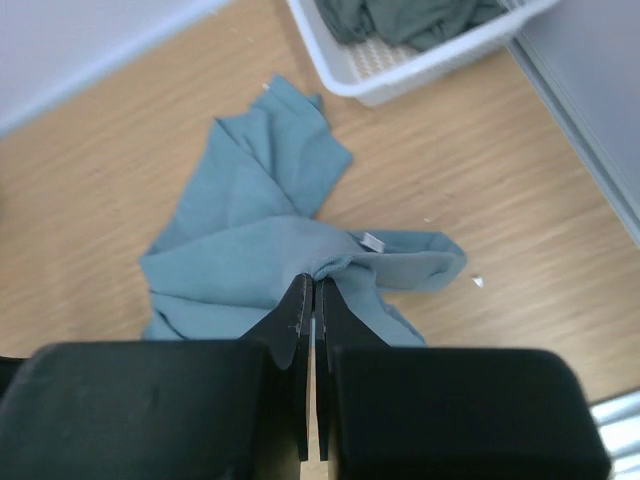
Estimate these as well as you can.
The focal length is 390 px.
Compute the depth difference, point (144,176) minus point (498,98).
(A) 7.9 cm
(B) 11.6 cm
(B)
What's the distance from my viewpoint to point (577,38)?
(A) 25.5 cm
(B) 41.5 cm
(B)
Between point (577,38) and point (498,98), how far is it?
(A) 9.4 cm
(B) 4.7 cm
(C) 2.3 cm
(A)
Depth to point (102,100), please.
(A) 39.1 cm
(B) 64.7 cm
(B)
As seen in the photo, which lies farther from the camera: point (557,105) or point (111,108)?
(A) point (557,105)
(B) point (111,108)
(B)
What depth does the camera see point (451,431) at?
(A) 3.0 cm
(B) 4.3 cm
(A)
Report the point-to-point distance between point (144,176) and point (102,100).
(A) 8.5 cm
(B) 17.7 cm
(C) 12.3 cm
(B)
